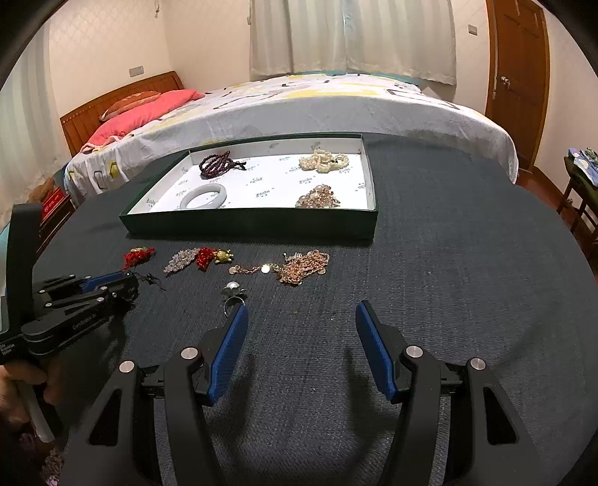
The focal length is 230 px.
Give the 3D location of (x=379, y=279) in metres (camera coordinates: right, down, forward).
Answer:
(0.063, 0.024, 0.178)

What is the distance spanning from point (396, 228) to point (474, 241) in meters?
0.093

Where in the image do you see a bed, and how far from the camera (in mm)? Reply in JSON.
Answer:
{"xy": [318, 105], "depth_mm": 455}

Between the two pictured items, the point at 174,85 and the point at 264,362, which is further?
the point at 174,85

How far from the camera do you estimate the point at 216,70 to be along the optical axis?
1503 millimetres

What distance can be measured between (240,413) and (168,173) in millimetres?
379

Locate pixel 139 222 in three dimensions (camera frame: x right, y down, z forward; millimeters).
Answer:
(-211, -37, 242)

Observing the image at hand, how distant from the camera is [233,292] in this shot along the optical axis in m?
0.170

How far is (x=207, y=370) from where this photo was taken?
0.068 metres

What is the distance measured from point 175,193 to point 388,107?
47.0cm

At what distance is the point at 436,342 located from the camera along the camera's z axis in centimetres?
13.3

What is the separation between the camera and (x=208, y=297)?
183 millimetres

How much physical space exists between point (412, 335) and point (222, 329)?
12.5 centimetres

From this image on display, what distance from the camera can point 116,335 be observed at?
0.156 meters

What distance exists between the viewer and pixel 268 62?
54.40 inches

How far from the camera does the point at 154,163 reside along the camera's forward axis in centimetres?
53.5

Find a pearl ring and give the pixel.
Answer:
(234, 291)

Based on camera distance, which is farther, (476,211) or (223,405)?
(476,211)

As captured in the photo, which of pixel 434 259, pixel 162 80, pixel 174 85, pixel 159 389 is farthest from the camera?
pixel 174 85
